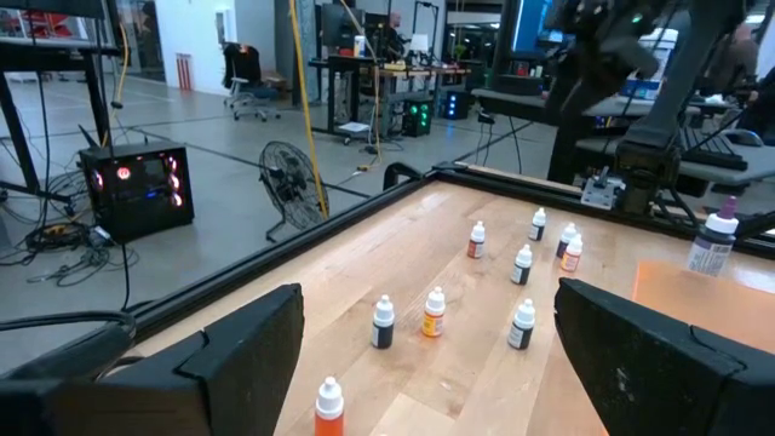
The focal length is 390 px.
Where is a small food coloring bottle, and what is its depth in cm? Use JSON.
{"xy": [434, 304], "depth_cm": 36.1}
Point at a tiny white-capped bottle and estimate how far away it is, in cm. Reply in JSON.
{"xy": [523, 325], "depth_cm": 35.5}
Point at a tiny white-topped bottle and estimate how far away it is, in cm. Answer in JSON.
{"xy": [523, 262], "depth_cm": 45.9}
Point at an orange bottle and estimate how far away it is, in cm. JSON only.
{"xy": [329, 405], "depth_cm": 25.2}
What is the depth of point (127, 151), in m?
1.92
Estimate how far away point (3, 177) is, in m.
2.39
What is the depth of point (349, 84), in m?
3.57
